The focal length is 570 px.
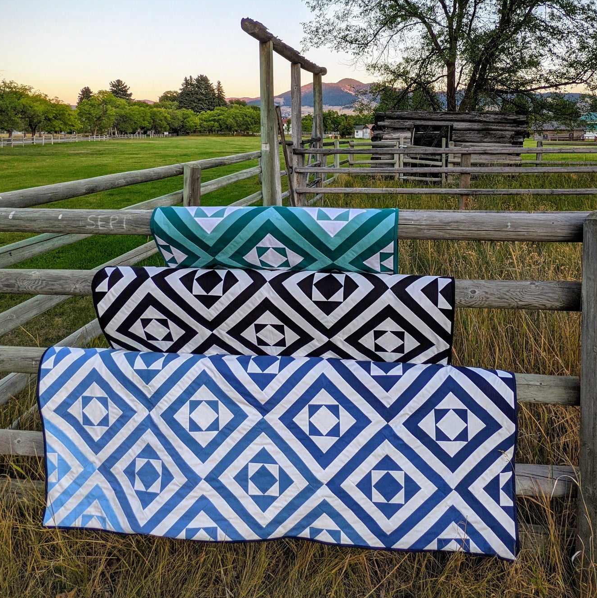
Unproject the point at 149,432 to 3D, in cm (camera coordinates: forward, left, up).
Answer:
(197, 52, -46)

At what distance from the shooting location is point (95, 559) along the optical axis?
2084mm

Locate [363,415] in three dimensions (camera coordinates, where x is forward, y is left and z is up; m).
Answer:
(1.86, -0.21, -0.38)

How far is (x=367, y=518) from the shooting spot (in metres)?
1.91

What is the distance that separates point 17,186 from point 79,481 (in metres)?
19.4

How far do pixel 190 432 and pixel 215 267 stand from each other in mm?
571

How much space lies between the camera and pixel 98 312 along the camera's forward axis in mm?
1985

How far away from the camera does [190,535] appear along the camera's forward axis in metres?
1.96

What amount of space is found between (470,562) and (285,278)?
120 centimetres

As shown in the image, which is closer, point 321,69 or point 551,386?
point 551,386

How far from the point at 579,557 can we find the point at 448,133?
16307 mm

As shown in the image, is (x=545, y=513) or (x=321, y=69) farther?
(x=321, y=69)

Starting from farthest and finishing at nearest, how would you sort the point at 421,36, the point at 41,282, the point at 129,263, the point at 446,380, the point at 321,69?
the point at 421,36, the point at 321,69, the point at 129,263, the point at 41,282, the point at 446,380

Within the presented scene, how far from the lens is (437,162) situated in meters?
15.3

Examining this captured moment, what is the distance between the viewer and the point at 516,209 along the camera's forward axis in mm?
9140

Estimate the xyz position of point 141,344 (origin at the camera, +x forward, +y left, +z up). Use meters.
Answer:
(2.00, 0.55, -0.16)

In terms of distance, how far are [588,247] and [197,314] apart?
1.31 metres

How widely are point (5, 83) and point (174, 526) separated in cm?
8503

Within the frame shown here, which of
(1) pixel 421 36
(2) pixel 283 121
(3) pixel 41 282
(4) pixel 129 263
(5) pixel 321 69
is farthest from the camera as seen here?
(1) pixel 421 36

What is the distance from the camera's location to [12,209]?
7.37ft

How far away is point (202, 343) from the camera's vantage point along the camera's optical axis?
1963 mm

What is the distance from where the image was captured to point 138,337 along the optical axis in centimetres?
199
